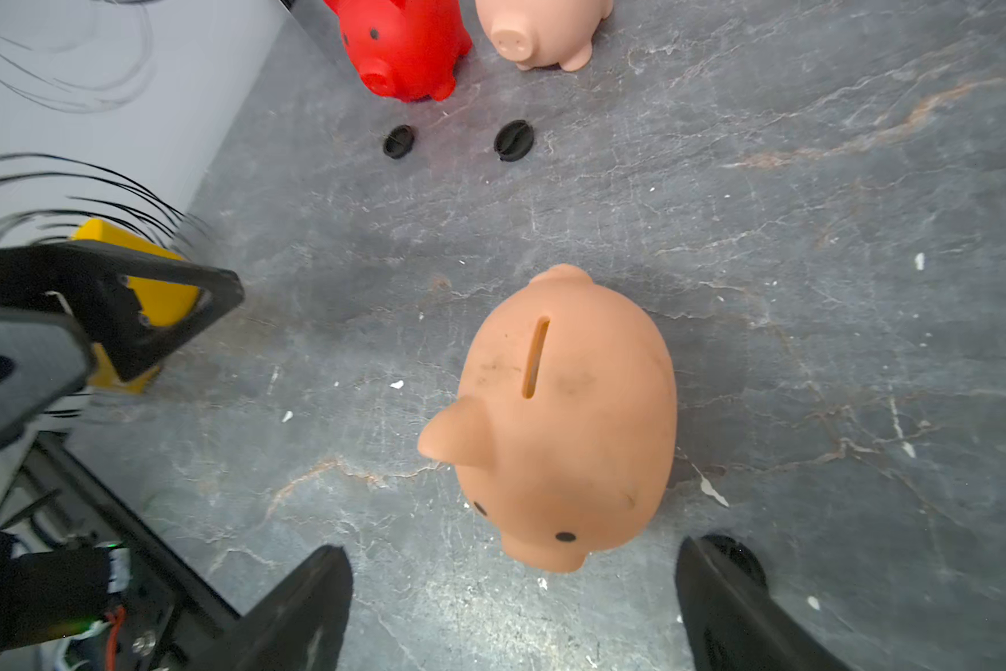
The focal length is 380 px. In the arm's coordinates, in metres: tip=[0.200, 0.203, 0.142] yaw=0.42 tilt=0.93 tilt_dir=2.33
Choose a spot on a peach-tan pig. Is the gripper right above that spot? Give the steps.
Peach-tan pig: pixel (556, 430)
Going straight down, the gripper lands at: (590, 548)
Error right in the image ≈ -0.003 m
Error up in the image ≈ 0.037 m
Image right, in the arm's axes = (cos(yaw), sin(yaw)) = (cos(0.42), sin(0.42)) = (0.913, 0.408)
Image up, in the arm's axes = (-sin(yaw), cos(yaw)) = (-0.408, 0.913)
Move = error right · image right + error up · image up = -0.003 · (0.913, 0.408) + 0.037 · (-0.408, 0.913) = (-0.018, 0.033) m
Goal = tip + move = (0.200, 0.203) + (-0.018, 0.033) = (0.182, 0.236) m
Distance to move = √((-0.018)² + 0.033²) = 0.038 m
Lined up (within 0.02 m)? 0.038 ≥ 0.02, so no
